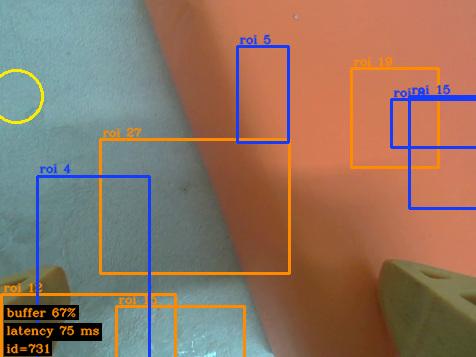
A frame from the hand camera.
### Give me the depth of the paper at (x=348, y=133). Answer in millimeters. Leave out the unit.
106

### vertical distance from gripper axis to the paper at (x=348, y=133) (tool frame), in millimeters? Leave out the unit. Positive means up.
34

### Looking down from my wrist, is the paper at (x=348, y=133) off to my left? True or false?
false

